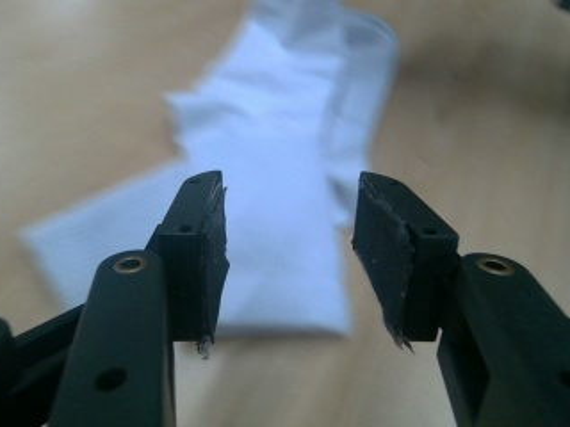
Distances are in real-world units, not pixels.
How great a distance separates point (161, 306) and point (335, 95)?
0.214m

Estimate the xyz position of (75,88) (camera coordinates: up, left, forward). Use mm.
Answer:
(72, 120, 213)

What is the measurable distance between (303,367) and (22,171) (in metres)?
0.157

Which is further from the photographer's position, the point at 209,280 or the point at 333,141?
the point at 333,141

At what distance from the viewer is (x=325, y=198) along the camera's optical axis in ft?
0.636

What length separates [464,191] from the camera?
8.61 inches

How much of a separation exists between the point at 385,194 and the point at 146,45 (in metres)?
0.217

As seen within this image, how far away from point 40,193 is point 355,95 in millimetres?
191

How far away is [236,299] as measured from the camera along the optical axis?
156 millimetres

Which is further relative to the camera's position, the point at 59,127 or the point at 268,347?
the point at 59,127

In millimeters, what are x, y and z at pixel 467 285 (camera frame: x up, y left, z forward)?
(-13, -33, 71)

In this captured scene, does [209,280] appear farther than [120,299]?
Yes

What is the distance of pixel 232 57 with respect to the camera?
0.254 meters

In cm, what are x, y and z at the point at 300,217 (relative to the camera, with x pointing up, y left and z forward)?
(-0.2, -0.7, 18.4)

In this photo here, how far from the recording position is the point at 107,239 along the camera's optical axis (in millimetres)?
158

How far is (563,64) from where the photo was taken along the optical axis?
1.067ft

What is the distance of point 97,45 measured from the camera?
0.781 ft

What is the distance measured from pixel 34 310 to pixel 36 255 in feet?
0.077

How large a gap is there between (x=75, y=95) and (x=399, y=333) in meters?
0.212

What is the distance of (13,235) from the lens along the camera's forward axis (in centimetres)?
15.7

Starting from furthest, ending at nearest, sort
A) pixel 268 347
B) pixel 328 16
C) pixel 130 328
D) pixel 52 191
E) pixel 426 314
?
1. pixel 328 16
2. pixel 52 191
3. pixel 268 347
4. pixel 426 314
5. pixel 130 328

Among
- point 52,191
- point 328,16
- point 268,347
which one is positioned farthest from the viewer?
point 328,16

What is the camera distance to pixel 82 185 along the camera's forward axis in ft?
0.582
